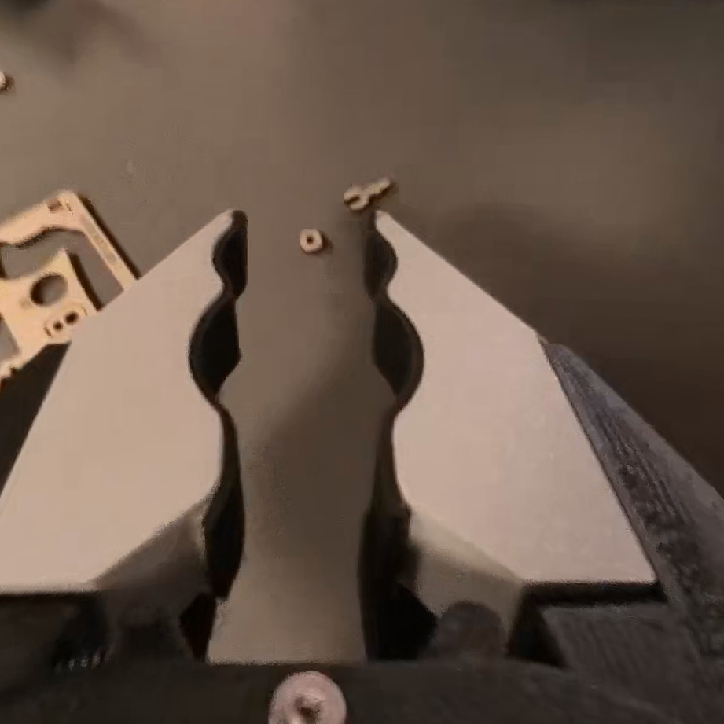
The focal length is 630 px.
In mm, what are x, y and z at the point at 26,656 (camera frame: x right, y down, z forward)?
(-31, 26, 59)

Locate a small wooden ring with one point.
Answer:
[308,240]

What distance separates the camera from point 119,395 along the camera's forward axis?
8.4 cm

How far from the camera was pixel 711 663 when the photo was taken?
0.210ft

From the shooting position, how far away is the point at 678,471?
81 mm

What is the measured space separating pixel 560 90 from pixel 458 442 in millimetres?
192

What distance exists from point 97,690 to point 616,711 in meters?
0.042

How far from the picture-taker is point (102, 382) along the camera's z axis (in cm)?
8.6

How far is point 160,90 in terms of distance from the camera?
0.731 feet

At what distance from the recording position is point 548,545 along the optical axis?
2.84 inches

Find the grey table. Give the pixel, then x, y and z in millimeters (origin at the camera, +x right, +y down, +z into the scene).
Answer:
(581, 141), at (75, -79, 218)

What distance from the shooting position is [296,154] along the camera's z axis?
21.3 cm

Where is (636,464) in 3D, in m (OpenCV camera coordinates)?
(0.032, 0.011, 0.081)

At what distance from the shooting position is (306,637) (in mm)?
160
